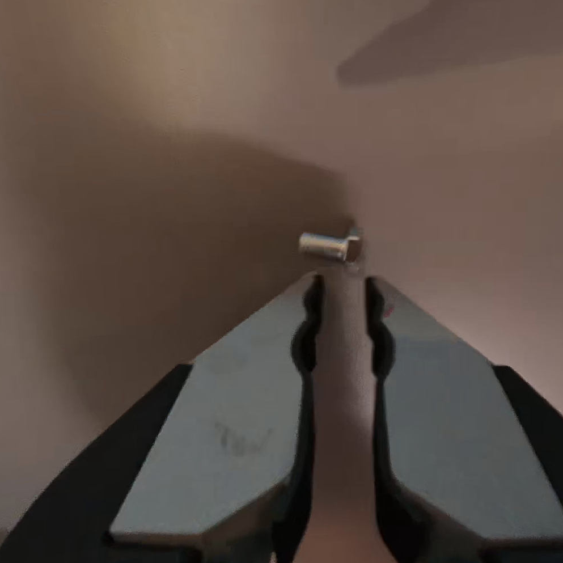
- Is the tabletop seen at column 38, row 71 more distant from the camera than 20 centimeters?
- no
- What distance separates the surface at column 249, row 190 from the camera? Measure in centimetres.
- The depth is 16.5 centimeters.
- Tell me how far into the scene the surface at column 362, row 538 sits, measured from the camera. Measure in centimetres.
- Close to 17.6 centimeters.
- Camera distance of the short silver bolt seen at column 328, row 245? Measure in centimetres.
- 15.8 centimeters.
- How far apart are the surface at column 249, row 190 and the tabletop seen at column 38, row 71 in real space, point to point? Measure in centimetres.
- 7.3 centimeters or so.
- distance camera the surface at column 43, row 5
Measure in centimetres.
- About 16.2 centimeters.
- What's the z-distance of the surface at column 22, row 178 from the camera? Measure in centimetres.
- Maybe 16.8 centimeters.
